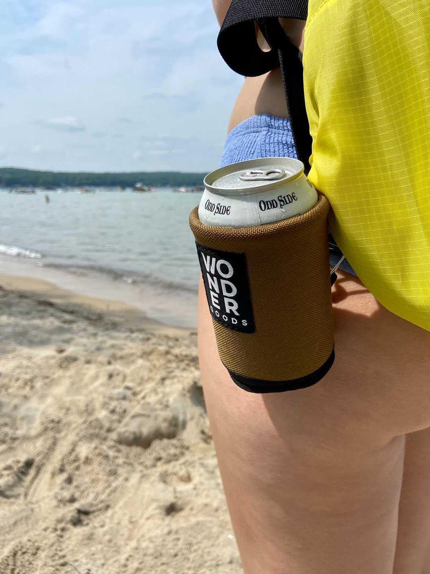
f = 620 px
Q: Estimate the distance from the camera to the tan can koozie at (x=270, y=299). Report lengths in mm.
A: 342 millimeters.
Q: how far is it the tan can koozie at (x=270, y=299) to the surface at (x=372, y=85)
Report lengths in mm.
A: 122 millimeters.
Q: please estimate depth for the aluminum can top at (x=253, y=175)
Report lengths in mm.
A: 342 millimeters.
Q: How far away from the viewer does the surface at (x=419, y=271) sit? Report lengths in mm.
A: 319 millimeters.
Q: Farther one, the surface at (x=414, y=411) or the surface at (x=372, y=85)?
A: The surface at (x=414, y=411).
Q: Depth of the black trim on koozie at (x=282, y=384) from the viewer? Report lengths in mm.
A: 361 millimeters.
